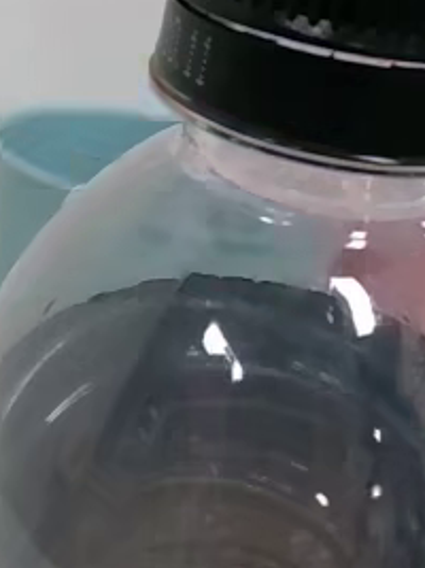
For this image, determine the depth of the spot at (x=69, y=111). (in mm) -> 419
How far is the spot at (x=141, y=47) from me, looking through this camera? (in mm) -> 436
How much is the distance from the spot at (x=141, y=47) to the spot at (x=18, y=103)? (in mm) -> 71
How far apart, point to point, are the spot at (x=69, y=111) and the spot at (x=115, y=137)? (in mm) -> 27
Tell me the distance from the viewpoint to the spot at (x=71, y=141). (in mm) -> 414
